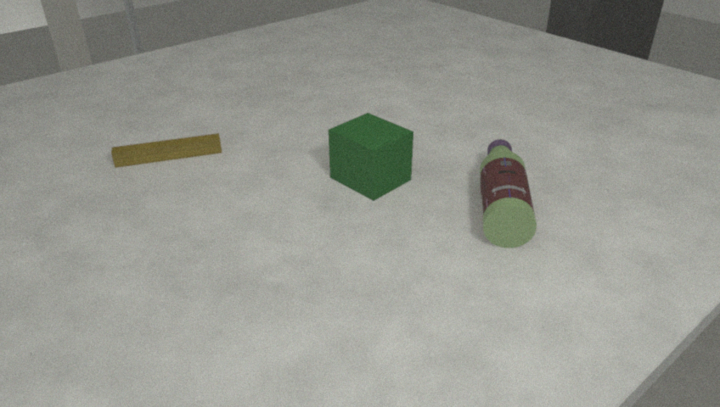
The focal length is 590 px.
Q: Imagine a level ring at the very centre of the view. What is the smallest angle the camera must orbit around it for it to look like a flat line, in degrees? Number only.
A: 33
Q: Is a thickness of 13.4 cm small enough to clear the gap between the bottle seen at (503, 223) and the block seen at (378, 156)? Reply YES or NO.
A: NO
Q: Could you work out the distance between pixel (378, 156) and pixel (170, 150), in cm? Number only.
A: 28.6
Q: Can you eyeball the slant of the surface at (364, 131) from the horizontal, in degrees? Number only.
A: 0
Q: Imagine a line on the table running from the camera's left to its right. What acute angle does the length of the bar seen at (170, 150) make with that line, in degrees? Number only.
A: 16
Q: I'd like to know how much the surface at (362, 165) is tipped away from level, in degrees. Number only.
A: 90
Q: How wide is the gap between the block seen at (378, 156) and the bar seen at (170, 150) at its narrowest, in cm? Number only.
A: 16.0
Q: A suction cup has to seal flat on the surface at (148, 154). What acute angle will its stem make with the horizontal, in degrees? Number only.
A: 0
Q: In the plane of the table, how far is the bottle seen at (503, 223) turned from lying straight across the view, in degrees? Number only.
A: 82
